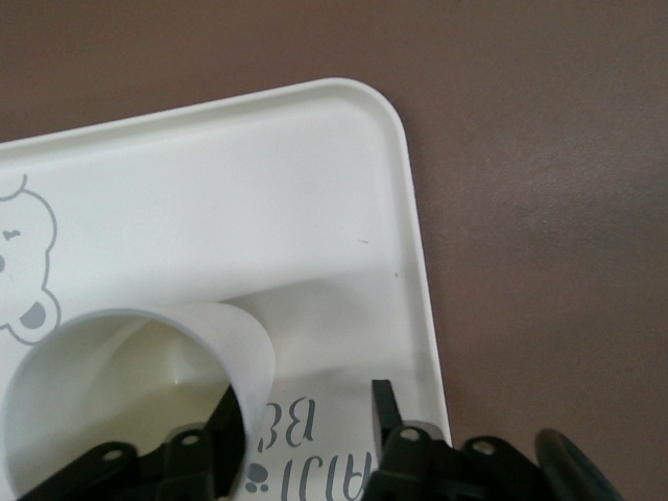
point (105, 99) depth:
21.2 cm.
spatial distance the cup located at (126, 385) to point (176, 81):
15.0 cm.
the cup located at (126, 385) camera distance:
17.7 cm.
